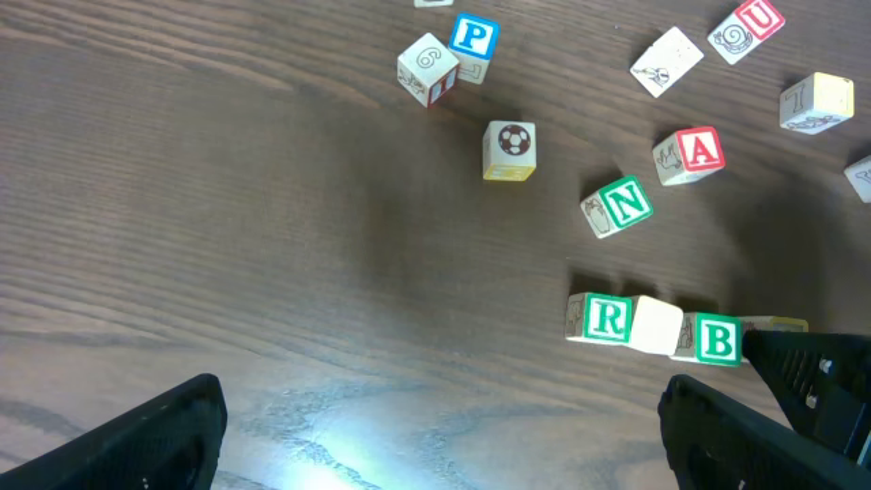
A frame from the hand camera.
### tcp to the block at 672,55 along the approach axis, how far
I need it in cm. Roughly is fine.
26 centimeters.

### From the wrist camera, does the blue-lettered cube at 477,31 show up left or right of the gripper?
Right.

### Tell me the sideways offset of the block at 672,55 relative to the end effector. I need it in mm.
Right: 164 millimeters.

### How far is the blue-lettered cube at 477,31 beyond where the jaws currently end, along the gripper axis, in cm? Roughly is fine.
26 centimeters.

